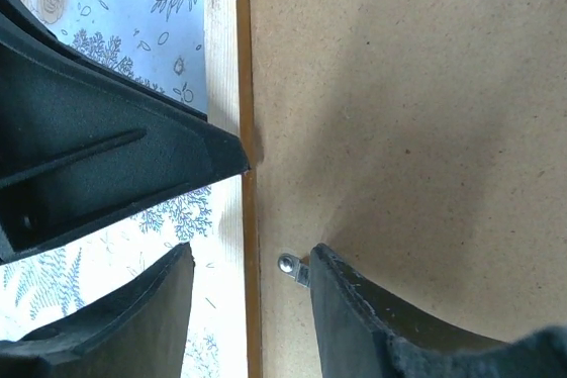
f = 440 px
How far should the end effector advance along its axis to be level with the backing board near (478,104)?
about 0.019 m
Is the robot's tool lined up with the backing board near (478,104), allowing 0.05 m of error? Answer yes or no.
no
